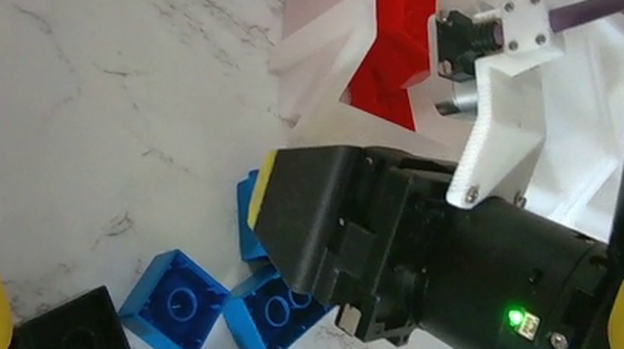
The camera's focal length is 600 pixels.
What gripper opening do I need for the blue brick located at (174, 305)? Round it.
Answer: ~3 centimeters
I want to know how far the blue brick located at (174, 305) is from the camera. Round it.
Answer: ~24 centimeters
